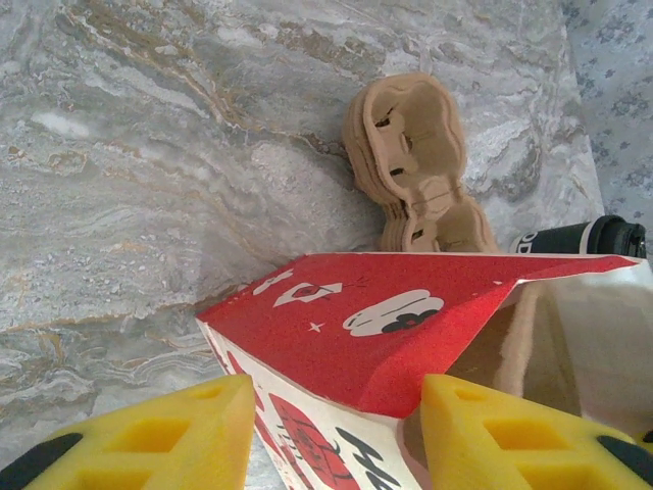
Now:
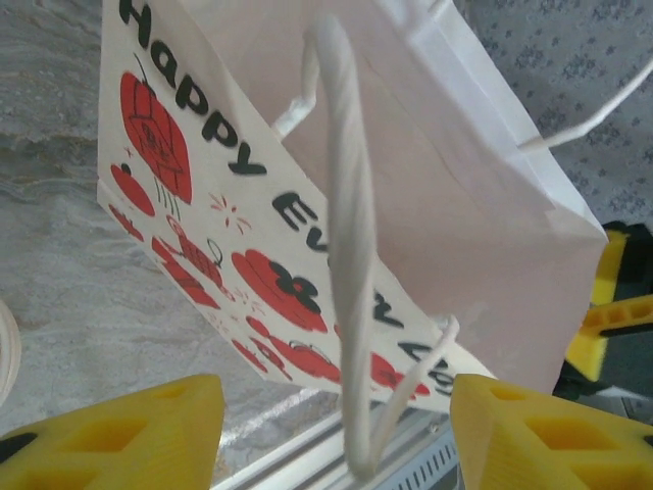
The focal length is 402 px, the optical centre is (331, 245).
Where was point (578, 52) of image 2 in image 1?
out of view
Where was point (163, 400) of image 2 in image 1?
on the gripper
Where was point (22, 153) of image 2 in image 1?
[131, 334]
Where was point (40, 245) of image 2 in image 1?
hidden
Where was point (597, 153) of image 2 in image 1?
out of view
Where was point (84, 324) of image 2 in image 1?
out of view
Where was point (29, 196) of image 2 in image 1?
[140, 379]
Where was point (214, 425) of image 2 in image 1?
on the gripper
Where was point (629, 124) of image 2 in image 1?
out of view
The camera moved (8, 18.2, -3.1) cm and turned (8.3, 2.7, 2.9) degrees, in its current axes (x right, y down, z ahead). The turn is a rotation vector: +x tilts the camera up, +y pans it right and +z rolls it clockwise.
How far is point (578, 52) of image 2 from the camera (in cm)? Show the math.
Same point in image 1: out of view, so can't triangulate
Estimated depth ~ 63.8 cm
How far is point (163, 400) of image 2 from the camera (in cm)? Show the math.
Same point in image 1: it moves with the camera, so can't triangulate
Estimated depth ~ 7.6 cm
